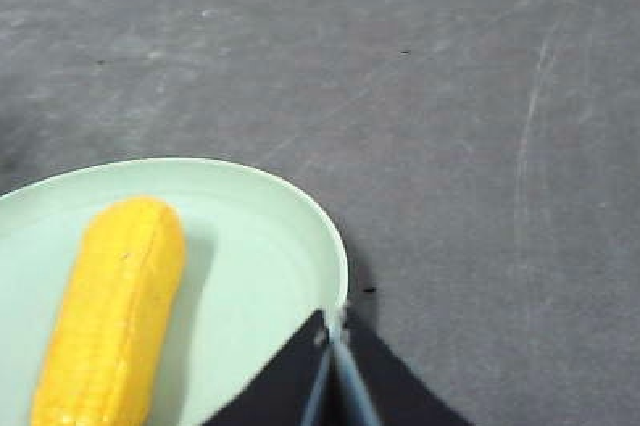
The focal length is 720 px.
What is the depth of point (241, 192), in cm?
35.3
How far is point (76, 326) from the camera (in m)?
0.257
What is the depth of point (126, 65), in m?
0.541
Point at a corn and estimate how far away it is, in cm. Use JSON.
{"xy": [92, 394], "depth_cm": 23.4}
